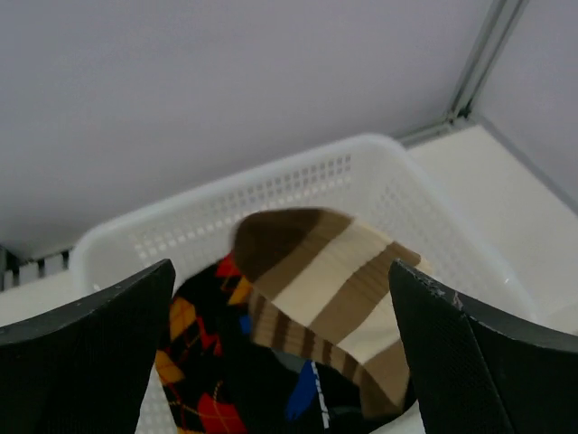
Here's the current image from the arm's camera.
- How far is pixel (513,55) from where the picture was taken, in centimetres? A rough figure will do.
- 49 cm
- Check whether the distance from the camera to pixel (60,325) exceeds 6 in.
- no
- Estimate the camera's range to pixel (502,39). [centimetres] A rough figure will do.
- 49 cm
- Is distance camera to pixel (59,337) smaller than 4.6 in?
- yes
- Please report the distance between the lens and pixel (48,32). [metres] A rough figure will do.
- 0.29 m
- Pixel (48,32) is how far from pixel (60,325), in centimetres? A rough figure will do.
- 32 cm
